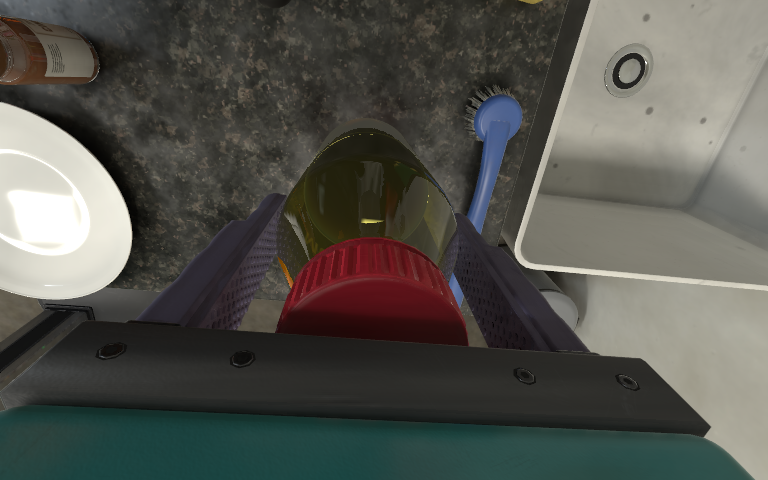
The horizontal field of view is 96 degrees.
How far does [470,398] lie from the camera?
2.65 inches

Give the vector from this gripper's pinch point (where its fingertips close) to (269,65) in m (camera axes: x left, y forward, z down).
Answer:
(0.091, 0.100, -0.144)

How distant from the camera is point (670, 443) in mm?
63

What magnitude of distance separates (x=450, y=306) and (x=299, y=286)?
0.045 meters

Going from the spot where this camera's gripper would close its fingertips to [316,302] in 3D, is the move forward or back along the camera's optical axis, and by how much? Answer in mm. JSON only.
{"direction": "back", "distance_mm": 111}

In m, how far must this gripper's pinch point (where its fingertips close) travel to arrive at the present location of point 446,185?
0.177

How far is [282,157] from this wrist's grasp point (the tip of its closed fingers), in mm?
175

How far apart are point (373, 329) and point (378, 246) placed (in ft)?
0.083

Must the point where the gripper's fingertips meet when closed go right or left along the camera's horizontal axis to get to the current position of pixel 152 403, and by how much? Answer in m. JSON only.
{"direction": "left", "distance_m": 0.029}

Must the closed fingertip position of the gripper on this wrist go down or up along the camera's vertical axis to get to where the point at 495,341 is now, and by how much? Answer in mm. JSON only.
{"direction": "down", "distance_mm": 48}

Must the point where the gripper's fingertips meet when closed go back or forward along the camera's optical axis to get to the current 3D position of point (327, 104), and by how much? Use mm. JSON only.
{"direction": "forward", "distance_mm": 115}

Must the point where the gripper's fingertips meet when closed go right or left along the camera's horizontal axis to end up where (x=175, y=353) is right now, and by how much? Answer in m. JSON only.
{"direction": "left", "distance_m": 0.031}

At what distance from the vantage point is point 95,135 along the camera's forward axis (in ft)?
1.062

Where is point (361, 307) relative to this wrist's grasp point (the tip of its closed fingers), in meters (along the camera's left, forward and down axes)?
(-0.003, -0.109, 0.029)

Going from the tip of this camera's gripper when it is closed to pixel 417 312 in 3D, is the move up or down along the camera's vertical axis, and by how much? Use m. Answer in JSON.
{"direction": "down", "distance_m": 0.031}

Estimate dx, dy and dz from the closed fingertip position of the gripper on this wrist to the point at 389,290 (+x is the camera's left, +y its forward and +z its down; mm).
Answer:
(-11, -111, 24)

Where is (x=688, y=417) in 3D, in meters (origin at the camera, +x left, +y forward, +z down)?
(-0.061, 0.070, 0.036)

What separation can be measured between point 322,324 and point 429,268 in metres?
0.037

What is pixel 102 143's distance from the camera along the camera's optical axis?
32.7cm

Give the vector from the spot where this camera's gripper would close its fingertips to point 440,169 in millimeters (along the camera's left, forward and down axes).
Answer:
(-67, 146, -61)
